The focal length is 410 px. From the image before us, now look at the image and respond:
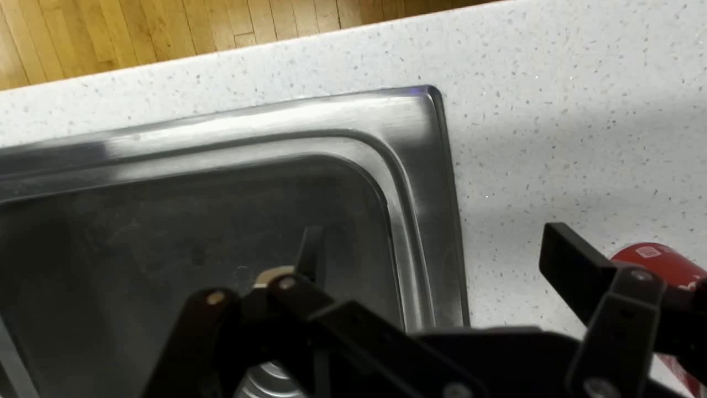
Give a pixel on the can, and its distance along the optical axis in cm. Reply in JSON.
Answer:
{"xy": [657, 260], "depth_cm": 28.2}

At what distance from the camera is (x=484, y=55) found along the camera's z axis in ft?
0.830

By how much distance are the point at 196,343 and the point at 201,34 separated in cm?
113.8

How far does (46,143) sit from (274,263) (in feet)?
0.807

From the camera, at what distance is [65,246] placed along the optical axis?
408 millimetres

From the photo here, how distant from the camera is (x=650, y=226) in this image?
0.287 m

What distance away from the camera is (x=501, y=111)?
265mm

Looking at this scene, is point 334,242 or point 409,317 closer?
point 409,317

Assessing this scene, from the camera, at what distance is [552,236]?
0.499ft

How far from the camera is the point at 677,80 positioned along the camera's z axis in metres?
0.252

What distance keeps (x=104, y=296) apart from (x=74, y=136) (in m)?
0.241

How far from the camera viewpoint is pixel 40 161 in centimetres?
28.0

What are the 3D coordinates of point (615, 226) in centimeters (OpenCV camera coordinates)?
(18.4, 1.8, 28.8)

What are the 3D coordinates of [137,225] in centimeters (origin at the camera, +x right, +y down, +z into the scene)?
(-23.8, 2.7, 43.9)

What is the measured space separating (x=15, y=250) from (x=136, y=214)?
0.107 meters

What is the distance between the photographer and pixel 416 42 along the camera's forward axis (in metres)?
0.250

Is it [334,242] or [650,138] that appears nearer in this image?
[650,138]

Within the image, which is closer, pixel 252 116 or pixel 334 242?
pixel 252 116
